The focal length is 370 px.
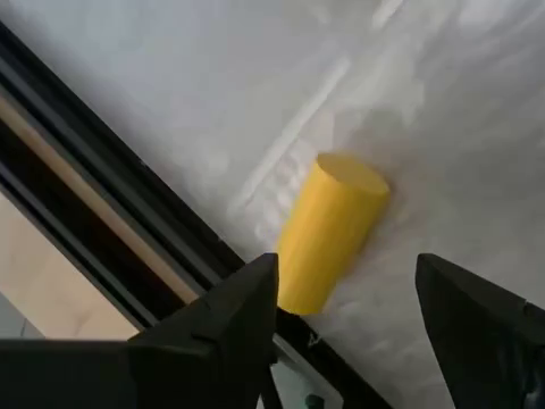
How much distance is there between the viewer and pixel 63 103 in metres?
0.195

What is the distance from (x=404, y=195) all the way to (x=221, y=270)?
0.094 m

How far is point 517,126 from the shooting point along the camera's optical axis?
120 millimetres

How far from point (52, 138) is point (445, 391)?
230 mm

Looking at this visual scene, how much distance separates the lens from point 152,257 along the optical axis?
0.203 m

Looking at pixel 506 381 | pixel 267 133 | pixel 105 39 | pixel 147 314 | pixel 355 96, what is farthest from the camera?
pixel 147 314

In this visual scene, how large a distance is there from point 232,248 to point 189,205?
0.031 m

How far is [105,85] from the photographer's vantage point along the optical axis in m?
0.191

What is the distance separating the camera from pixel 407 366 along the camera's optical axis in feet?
0.557

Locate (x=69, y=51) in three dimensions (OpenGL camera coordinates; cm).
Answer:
(-10.2, 7.7, -19.3)

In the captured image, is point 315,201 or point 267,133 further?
point 267,133

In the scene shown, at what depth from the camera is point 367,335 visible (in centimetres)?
17.4

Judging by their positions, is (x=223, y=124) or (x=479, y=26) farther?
(x=223, y=124)

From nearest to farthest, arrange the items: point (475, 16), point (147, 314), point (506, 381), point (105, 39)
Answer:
1. point (506, 381)
2. point (475, 16)
3. point (105, 39)
4. point (147, 314)

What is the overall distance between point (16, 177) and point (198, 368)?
0.216 metres

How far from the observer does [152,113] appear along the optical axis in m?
0.184

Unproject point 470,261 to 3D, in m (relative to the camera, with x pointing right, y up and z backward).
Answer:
(0.080, -0.023, -0.141)

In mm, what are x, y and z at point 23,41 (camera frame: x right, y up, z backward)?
(-131, 86, -204)

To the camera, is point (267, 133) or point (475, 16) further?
point (267, 133)

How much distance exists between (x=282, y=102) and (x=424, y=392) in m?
0.151

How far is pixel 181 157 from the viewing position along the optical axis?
0.186m

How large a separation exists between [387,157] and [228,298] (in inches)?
3.69

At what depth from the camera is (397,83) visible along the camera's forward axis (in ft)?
0.434
